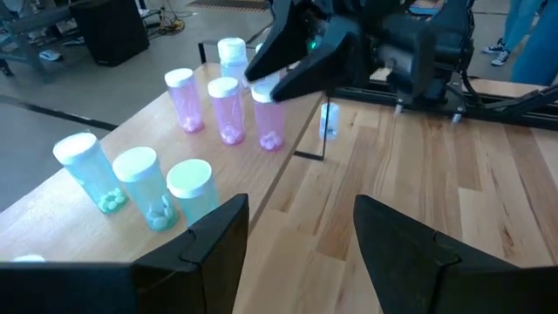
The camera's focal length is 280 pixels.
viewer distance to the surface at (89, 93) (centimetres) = 239.2
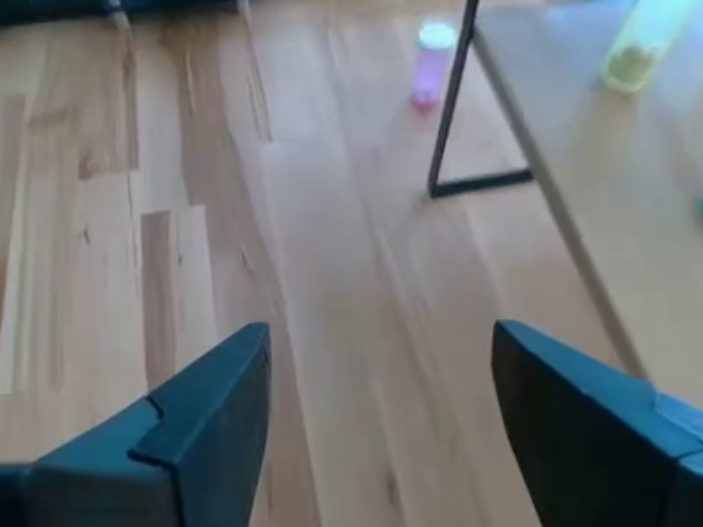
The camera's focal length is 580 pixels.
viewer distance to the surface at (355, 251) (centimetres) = 38.5
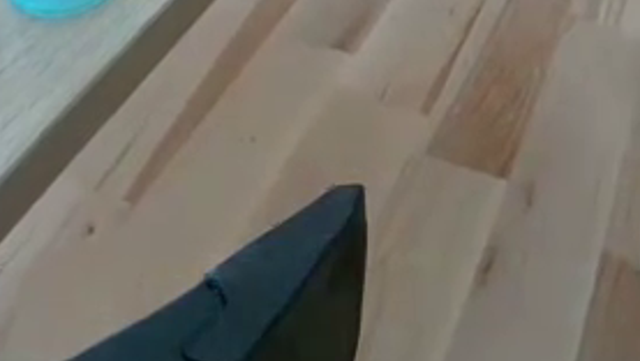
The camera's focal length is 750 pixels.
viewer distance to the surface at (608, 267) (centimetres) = 28.3
